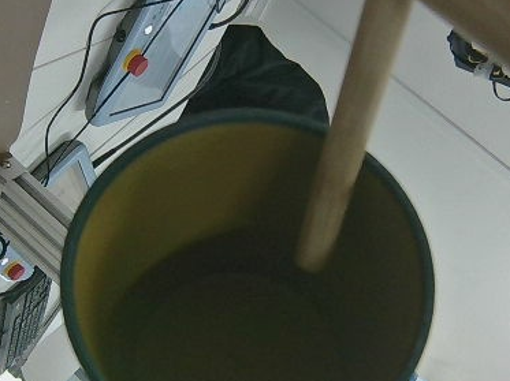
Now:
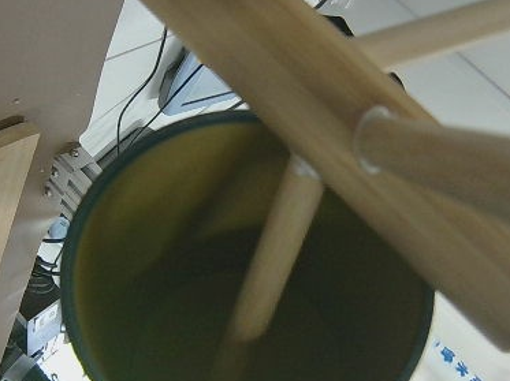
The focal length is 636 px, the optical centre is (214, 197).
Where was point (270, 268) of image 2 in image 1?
moved
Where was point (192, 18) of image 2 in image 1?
moved
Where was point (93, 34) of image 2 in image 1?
[21, 37]
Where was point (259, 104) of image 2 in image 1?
moved
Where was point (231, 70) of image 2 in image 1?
moved
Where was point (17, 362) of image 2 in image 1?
out of view
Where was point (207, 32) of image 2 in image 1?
moved
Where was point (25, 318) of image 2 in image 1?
out of view
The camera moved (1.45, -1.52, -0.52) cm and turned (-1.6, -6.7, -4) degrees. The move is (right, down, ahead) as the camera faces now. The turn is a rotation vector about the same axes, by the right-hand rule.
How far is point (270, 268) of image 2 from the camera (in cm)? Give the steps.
Match in image 1: it moved, so can't triangulate
Depth by eye: about 14.5 cm
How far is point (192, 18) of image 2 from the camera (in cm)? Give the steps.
Match in image 1: it moved, so can't triangulate
Depth by eye: about 13.5 cm
